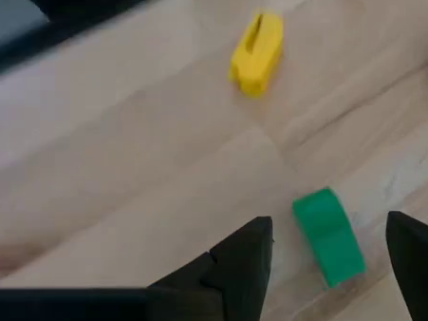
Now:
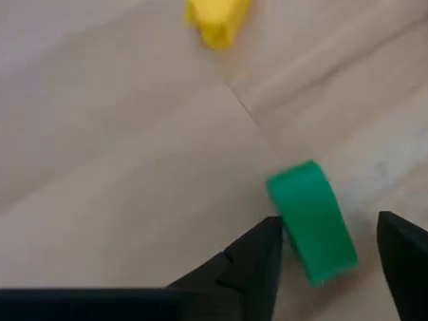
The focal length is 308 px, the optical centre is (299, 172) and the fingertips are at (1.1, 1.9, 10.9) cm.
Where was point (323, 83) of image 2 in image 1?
[337, 122]
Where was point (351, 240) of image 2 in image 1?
[361, 251]
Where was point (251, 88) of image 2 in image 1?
[280, 129]
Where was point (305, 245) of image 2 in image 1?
[323, 255]
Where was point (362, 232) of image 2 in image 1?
[372, 244]
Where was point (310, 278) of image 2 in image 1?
[328, 281]
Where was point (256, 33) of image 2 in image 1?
[283, 81]
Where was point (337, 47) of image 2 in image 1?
[348, 92]
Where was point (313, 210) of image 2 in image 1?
[329, 226]
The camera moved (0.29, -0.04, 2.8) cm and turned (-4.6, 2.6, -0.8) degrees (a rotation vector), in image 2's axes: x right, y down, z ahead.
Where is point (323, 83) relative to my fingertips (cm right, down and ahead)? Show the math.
Same point in image 1: (337, 122)
Lens distortion: small, but the shift is too small to rely on once the turn is undone
Estimated depth ≈ 13.0 cm
Right of the camera = (x − centre x) × depth ÷ focal length = (323 − 299) × 13.0 ÷ 308 = 1.0 cm
Down from the camera = (y − centre y) × depth ÷ focal length = (83 − 172) × 13.0 ÷ 308 = -3.8 cm
Offset = (right, down, depth) − fingertips = (1.0, -3.8, 13.0) − (1.1, 1.9, 10.9) = (-0.1, -5.7, 2.1) cm
Between the fingers? no
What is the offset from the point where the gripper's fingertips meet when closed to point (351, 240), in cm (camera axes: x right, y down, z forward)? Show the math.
Same point in image 1: (361, 251)
Lens distortion: small
With the camera's turn undone = (361, 251) rotated by (4.6, -2.6, 0.8) degrees = (345, 225)
Shift in y = 225 − 240 = -15 px
Pixels from centre = 225 − 172 = 53 px
Depth = (focal length × move down − pixels from centre × move ahead) ÷ shift = (308 × (-0.04) − 53 × 2.8) ÷ (-15) = (-12.32 − 148.4) ÷ (-15) = -160.72 ÷ (-15) = 10.7 cm
Right of the camera = (x − centre x) × depth ÷ focal length = (351 − 299) × 10.7 ÷ 308 = 1.8 cm
Down from the camera = (y − centre y) × depth ÷ focal length = (240 − 172) × 10.7 ÷ 308 = 2.4 cm
Offset = (right, down, depth) − fingertips = (1.8, 2.4, 10.7) − (1.1, 1.9, 10.9) = (0.7, 0.5, -0.2) cm
Between the fingers? yes
